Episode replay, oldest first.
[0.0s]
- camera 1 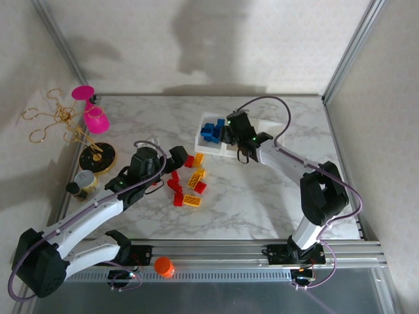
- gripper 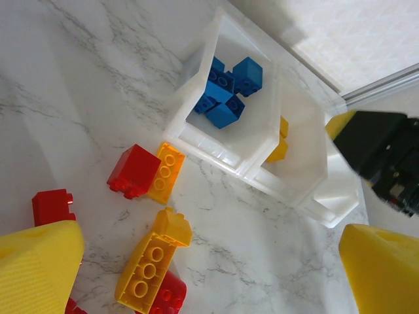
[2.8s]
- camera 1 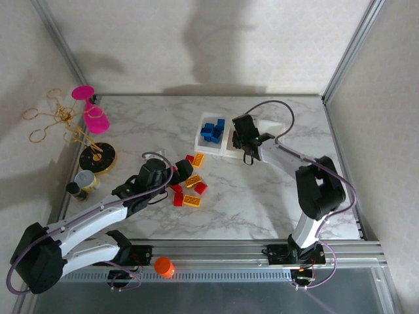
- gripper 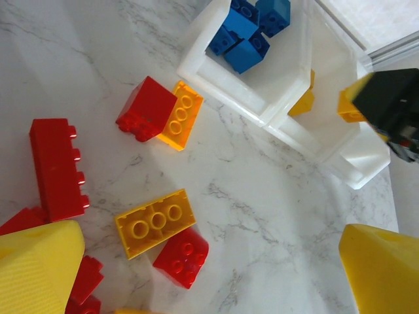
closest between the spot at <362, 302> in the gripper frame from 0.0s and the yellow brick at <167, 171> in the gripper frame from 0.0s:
spot at <362, 302> in the gripper frame from 0.0s
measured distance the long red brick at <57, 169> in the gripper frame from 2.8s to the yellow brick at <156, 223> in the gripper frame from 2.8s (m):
0.083
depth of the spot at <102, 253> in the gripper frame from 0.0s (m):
0.231
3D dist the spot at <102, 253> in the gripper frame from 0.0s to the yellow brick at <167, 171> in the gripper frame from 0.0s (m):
0.103
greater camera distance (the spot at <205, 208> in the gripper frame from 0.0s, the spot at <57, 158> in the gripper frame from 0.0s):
spot at <205, 208> in the gripper frame from 0.0s
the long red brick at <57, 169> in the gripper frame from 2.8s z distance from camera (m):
0.156
